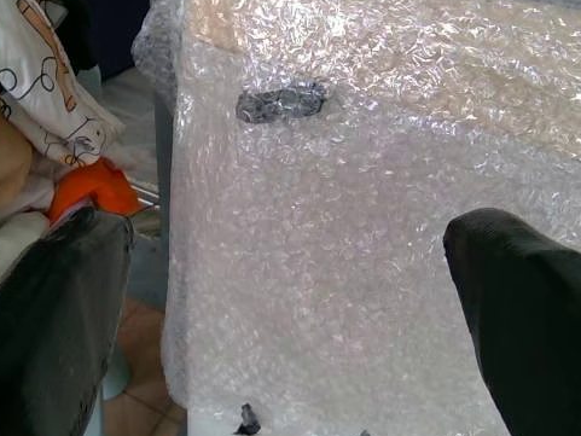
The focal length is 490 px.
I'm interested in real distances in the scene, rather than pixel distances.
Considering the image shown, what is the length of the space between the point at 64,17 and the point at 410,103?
1.096 ft

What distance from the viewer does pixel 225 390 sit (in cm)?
36.0

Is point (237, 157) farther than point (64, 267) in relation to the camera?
Yes

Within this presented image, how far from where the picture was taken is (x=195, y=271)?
0.339m

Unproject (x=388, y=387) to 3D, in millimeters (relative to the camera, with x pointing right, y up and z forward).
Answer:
(57, -99, 299)

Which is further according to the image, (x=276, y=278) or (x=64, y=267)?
(x=276, y=278)

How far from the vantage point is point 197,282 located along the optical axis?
1.119 feet

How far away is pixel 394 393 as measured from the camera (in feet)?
0.983

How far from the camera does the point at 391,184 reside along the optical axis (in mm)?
256

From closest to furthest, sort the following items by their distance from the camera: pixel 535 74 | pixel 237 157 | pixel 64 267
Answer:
pixel 64 267, pixel 535 74, pixel 237 157

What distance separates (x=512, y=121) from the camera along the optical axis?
0.226 meters

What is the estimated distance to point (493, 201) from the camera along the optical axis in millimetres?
242

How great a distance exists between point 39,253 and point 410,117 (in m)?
0.202

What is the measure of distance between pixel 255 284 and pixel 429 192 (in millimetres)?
122

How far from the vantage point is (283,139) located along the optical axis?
0.269 metres

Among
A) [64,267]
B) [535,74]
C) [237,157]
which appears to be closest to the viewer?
[64,267]

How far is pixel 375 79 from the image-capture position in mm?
241

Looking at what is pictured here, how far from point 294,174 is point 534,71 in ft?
0.406

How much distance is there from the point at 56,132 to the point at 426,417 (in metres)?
0.359

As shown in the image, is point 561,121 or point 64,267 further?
point 561,121

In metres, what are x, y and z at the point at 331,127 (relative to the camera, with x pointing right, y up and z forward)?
(0.021, 0.048, 0.256)

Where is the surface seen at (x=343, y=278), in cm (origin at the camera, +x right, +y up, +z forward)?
(3.0, -3.4, 28.4)

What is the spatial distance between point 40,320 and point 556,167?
22.7 cm
